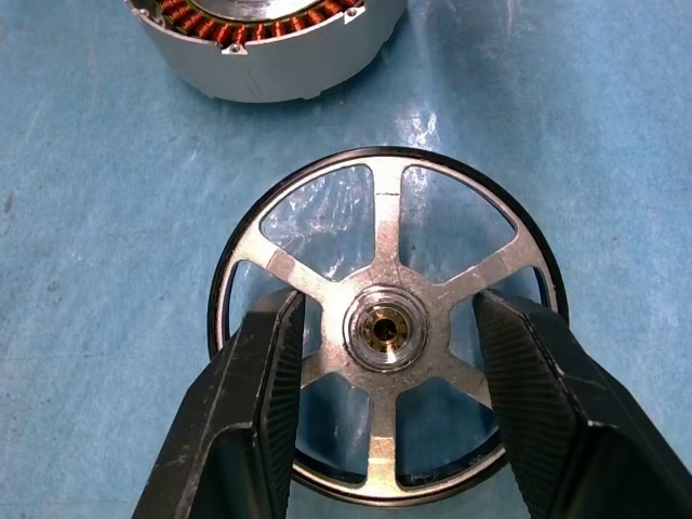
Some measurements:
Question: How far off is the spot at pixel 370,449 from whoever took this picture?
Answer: 0.095 metres

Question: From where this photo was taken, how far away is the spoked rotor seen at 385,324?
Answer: 0.093 metres

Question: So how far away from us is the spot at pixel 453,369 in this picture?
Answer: 0.093 metres

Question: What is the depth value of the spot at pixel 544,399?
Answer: 0.067 metres

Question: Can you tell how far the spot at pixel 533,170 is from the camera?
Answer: 0.131 metres

